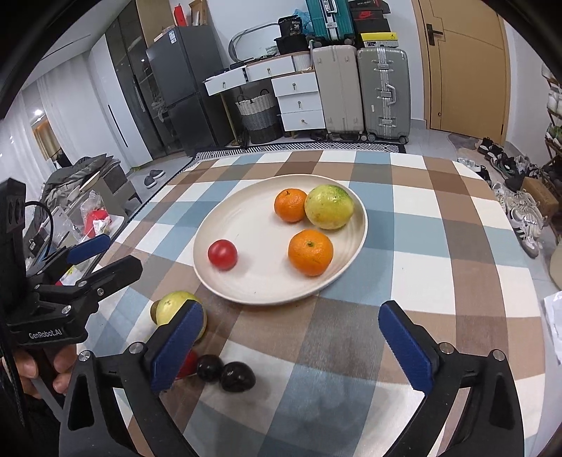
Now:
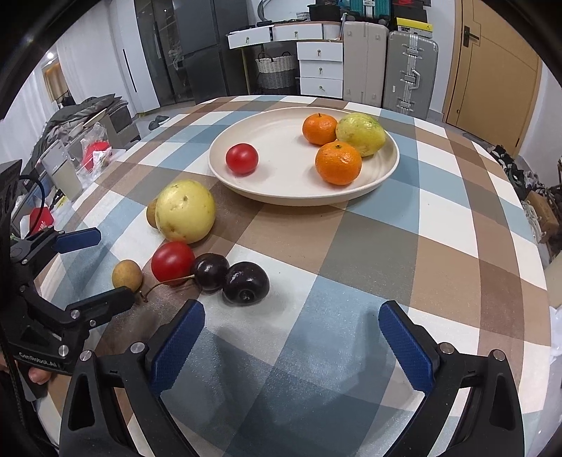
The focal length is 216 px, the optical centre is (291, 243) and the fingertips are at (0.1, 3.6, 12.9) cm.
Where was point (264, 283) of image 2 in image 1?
[251, 379]
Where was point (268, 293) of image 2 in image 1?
[255, 384]
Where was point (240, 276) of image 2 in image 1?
[231, 375]
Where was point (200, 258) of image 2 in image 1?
[200, 361]
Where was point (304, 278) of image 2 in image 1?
[284, 367]
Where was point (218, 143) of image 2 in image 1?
[200, 235]
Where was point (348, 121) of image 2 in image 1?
[314, 199]
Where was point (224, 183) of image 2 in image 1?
[208, 288]
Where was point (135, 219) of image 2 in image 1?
[141, 314]
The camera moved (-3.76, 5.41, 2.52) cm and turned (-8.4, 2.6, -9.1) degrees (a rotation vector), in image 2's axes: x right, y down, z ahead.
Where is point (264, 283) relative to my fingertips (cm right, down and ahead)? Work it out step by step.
Same point in image 1: (251, 379)
Lens distortion: too large to triangulate
Estimated depth: about 13.4 cm
Right of the camera = (x - centre x) * depth / focal length = (264 - 291) * 13.4 / 216 = -1.7 cm
Down from the camera = (y - centre y) * depth / focal length = (283 - 243) * 13.4 / 216 = 2.5 cm
Offset = (right, down, depth) - fingertips = (-1.7, 2.5, 13.4) - (0.1, 3.6, 12.9) = (-1.8, -1.1, 0.5) cm
Is that point where the fingertips would close? maybe
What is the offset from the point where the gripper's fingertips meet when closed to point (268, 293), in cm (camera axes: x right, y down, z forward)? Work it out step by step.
Same point in image 1: (255, 384)
Lens distortion: too large to triangulate
Estimated depth: about 14.7 cm
Right of the camera = (x - centre x) * depth / focal length = (268 - 291) * 14.7 / 216 = -1.6 cm
Down from the camera = (y - centre y) * depth / focal length = (293 - 243) * 14.7 / 216 = 3.4 cm
Offset = (right, down, depth) - fingertips = (-1.6, 3.4, 14.7) - (0.1, 3.6, 12.9) = (-1.7, -0.2, 1.8) cm
Is that point where the fingertips would close? no
